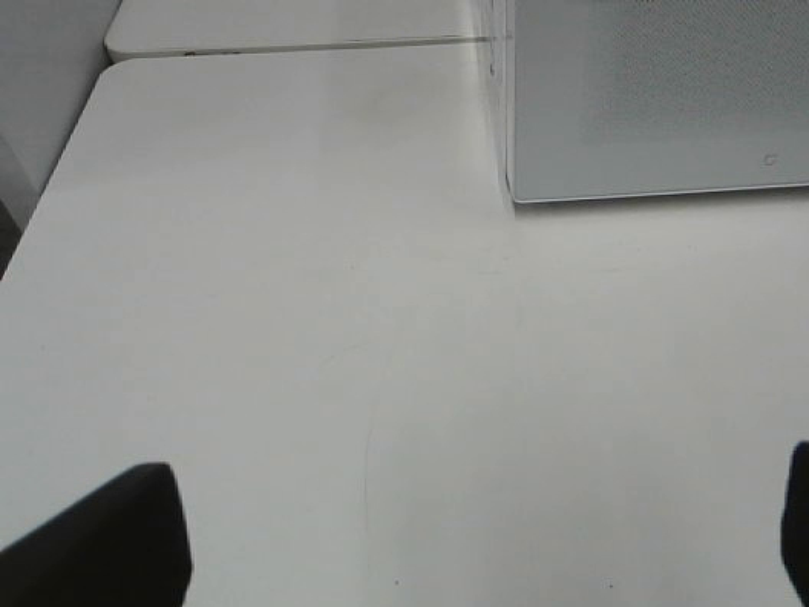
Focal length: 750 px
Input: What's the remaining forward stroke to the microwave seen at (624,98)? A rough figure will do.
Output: 39 cm or so.
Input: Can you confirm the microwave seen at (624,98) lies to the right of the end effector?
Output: yep
